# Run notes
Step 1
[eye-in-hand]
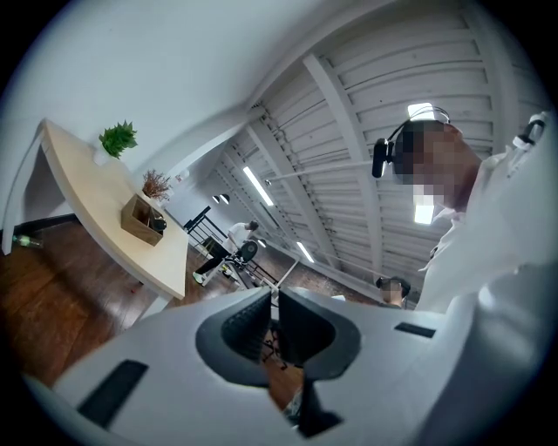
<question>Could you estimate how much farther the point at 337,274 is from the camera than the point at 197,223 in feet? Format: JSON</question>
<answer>{"answer_ft": 2.4}</answer>
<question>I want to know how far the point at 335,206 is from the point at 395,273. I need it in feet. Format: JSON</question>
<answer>{"answer_ft": 8.5}</answer>
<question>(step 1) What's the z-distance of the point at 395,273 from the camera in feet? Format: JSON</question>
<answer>{"answer_ft": 9.1}</answer>
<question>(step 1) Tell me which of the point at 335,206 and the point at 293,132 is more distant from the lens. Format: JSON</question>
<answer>{"answer": "point at 335,206"}</answer>
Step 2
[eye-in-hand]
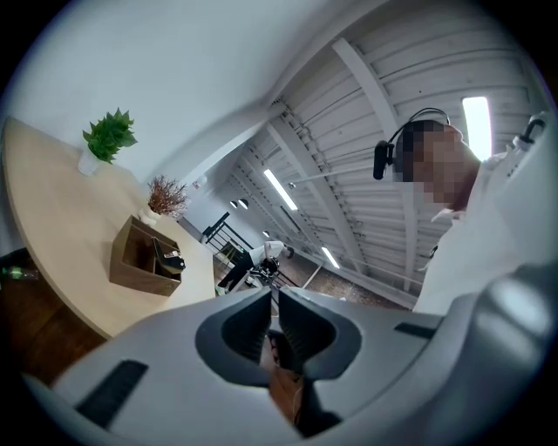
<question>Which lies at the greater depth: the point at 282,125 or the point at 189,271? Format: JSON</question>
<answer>{"answer": "point at 282,125"}</answer>
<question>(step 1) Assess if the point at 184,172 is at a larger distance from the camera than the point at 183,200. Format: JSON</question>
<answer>{"answer": false}</answer>
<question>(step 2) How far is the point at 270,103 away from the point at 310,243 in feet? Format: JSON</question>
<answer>{"answer_ft": 14.4}</answer>
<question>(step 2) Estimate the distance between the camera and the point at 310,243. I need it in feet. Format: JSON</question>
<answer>{"answer_ft": 15.9}</answer>
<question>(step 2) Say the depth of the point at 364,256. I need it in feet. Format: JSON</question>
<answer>{"answer_ft": 12.1}</answer>
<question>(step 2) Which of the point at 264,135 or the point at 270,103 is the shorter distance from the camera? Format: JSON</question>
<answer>{"answer": "point at 270,103"}</answer>
